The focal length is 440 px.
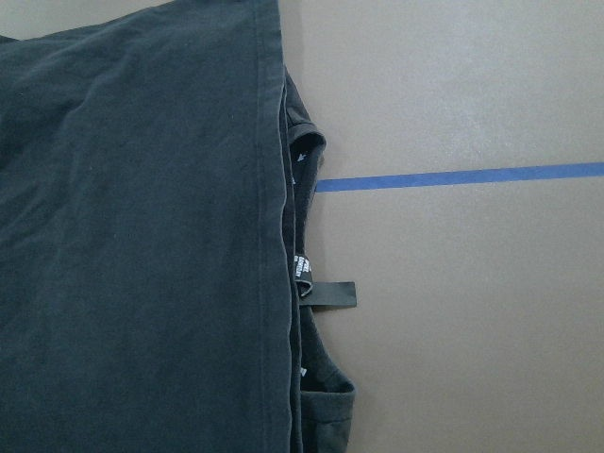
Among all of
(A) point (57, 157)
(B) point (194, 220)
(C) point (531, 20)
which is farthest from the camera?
(A) point (57, 157)

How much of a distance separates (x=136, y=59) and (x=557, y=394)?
1.332 ft

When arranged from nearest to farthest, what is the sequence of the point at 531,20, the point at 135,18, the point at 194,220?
the point at 194,220 < the point at 531,20 < the point at 135,18

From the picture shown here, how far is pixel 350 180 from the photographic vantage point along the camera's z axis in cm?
31.8

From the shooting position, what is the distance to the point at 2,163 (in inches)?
14.63

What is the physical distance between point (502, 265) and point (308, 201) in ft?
0.442

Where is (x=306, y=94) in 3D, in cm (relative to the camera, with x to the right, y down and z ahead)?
(0.2, -10.6, 35.5)

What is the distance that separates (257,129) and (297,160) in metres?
0.040

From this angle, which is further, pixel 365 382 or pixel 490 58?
pixel 490 58

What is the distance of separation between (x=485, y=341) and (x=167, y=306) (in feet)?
0.678

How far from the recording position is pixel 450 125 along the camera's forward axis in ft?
1.050

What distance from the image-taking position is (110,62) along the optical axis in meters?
0.392

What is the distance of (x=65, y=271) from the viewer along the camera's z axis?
32.5cm

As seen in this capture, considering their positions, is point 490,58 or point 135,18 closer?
point 490,58

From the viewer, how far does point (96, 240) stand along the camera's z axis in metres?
0.330

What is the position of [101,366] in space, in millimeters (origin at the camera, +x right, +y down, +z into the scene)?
(-136, 95, 293)

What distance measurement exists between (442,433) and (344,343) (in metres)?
0.074

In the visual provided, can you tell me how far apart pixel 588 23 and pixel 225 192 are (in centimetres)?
30.6

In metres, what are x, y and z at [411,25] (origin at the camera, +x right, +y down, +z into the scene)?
(0.089, -0.166, 0.361)

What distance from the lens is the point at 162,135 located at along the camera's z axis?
1.164 ft

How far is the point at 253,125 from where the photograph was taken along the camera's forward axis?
13.36 inches

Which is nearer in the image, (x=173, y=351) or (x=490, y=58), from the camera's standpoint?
(x=173, y=351)

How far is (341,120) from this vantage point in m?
0.339
